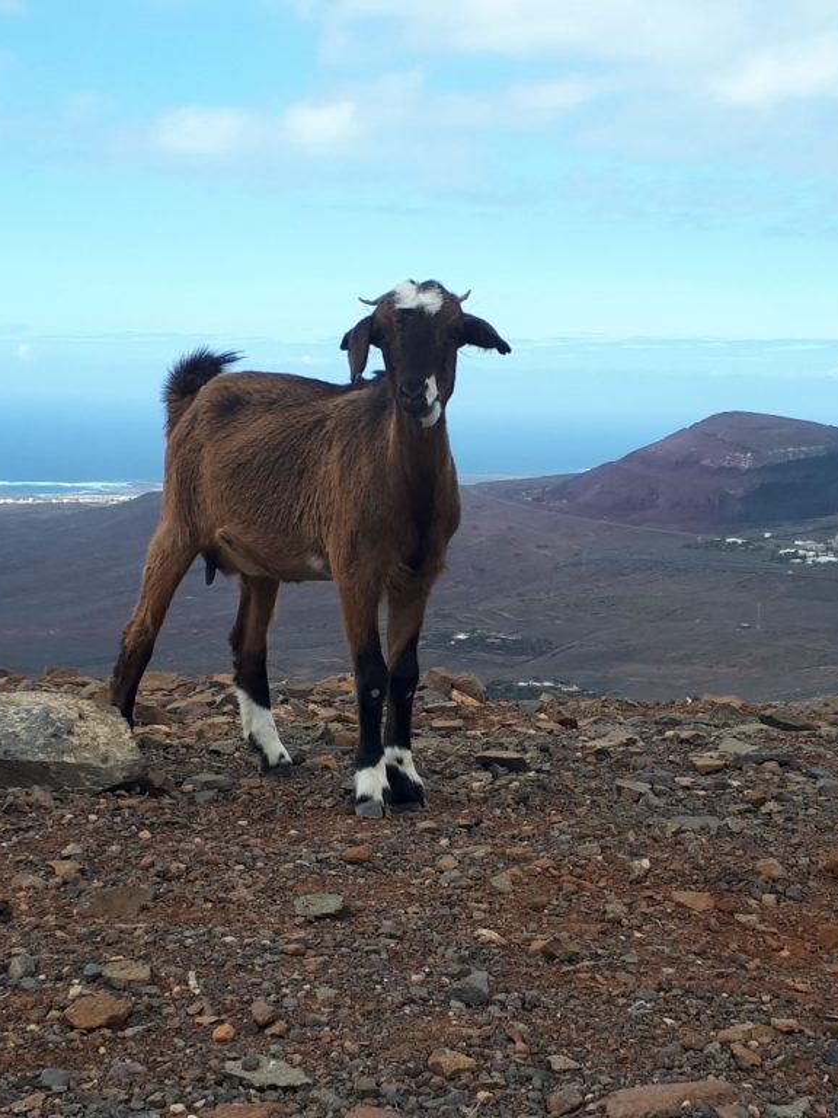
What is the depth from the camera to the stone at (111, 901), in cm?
713.3
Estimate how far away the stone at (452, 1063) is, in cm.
532.4
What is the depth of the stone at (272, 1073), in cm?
526.2
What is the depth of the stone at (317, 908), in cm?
704.3
